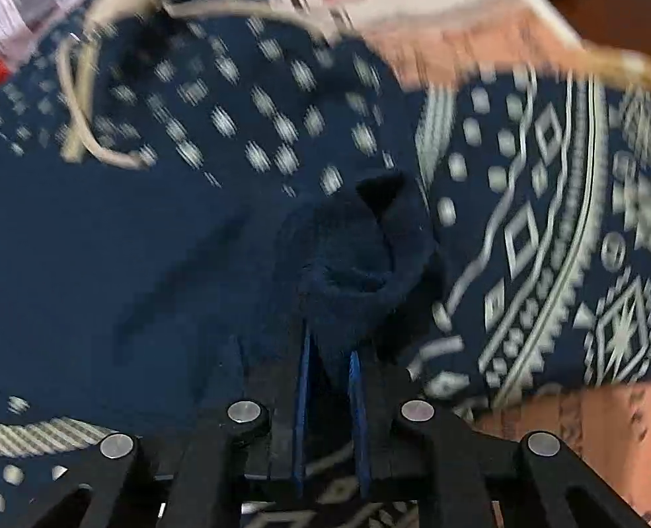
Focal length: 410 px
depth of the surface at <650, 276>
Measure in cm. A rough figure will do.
13
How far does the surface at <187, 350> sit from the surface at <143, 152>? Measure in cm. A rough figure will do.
11
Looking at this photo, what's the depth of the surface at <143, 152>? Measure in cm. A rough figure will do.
20
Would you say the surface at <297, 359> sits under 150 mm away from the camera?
Yes.
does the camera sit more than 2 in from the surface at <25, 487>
Yes.
